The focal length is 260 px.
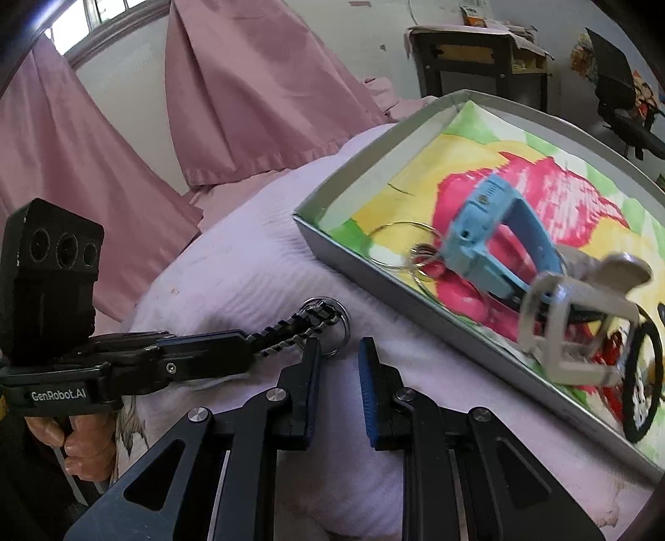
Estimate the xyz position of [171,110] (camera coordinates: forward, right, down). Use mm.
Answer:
(357, -338, -352)

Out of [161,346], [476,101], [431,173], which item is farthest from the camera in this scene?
[476,101]

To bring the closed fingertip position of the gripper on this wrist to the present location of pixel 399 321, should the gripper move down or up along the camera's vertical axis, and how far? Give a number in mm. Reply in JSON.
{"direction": "up", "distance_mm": 18}

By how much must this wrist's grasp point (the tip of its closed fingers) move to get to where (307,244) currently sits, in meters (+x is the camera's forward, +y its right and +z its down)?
(0.010, -0.016, -0.056)

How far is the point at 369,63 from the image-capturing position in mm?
582

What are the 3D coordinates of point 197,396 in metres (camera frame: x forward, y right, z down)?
(0.103, -0.068, 0.057)

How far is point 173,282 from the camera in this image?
15.2cm

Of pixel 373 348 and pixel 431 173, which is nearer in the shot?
pixel 373 348

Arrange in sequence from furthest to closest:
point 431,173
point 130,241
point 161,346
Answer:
point 130,241 → point 431,173 → point 161,346

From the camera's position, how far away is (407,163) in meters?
0.176

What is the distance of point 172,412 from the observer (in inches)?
3.82

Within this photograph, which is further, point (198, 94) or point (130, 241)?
point (198, 94)

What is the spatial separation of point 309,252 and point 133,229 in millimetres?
365

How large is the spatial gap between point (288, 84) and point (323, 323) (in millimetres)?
497

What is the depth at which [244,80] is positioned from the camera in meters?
0.328

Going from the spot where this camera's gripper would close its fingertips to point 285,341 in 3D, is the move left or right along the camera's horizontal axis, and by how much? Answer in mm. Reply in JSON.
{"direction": "left", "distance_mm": 24}

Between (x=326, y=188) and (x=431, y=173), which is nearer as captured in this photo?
(x=326, y=188)

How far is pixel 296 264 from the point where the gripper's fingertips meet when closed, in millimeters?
52

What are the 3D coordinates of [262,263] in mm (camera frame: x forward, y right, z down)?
(145, -42, -10)

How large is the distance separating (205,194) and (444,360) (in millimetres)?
579

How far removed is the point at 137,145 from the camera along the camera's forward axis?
0.342 meters

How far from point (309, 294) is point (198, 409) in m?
0.077

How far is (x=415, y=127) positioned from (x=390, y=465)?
21.7 centimetres

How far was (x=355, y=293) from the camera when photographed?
0.125 m

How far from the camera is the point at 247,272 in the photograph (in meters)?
0.142

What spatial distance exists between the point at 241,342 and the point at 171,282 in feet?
0.305

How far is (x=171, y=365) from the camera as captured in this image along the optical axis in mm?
90
